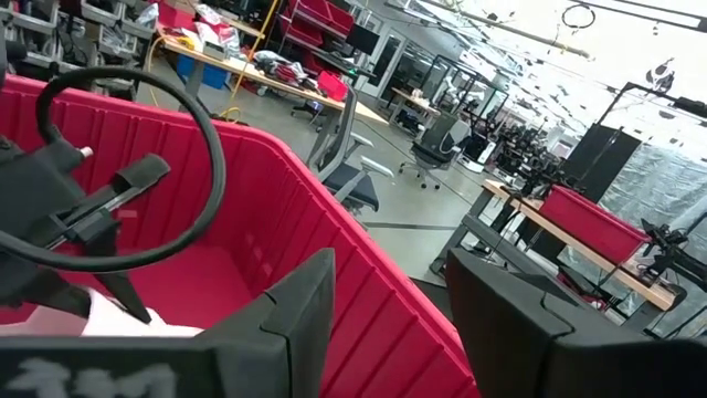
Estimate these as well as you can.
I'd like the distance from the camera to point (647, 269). 2.16m
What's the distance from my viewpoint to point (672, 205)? 3.33m
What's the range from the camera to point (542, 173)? 2.57m
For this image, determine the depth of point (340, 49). 4.60m
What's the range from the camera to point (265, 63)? 2.39m
